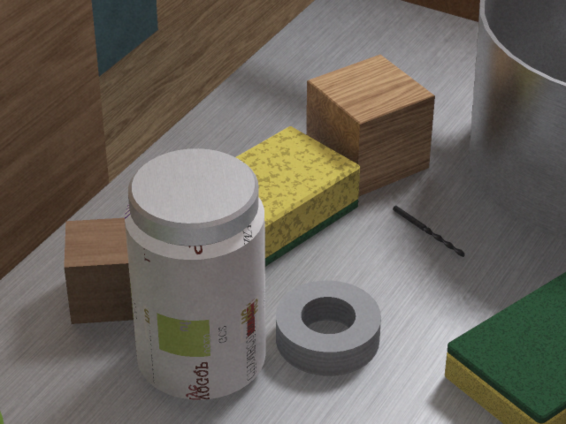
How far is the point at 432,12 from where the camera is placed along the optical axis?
111.3cm

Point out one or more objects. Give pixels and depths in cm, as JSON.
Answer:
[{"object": "jar", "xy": [197, 273], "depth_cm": 71.1}, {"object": "cube", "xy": [372, 120], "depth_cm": 89.0}]

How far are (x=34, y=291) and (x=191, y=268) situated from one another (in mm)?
177

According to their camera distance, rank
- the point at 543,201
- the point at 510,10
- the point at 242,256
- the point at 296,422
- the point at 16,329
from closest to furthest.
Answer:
the point at 242,256
the point at 296,422
the point at 16,329
the point at 543,201
the point at 510,10

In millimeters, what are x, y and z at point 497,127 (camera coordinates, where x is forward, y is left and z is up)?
(886, -138, 54)

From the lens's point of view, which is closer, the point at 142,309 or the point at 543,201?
the point at 142,309

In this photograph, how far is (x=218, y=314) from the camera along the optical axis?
732 mm

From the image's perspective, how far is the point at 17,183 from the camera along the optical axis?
131.8 centimetres

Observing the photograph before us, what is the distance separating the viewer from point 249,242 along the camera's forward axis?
71.8 centimetres

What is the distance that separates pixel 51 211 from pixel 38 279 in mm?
537

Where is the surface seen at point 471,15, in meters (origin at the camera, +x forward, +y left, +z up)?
(1.285, -0.176, 0.183)

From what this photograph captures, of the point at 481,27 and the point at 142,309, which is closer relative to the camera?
the point at 142,309

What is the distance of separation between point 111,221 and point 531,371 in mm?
263

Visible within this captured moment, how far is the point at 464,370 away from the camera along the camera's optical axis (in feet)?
2.527

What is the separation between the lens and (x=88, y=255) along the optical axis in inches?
31.74

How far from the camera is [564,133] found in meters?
0.840

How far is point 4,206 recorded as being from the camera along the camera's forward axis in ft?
4.306

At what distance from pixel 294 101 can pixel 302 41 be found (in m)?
0.084
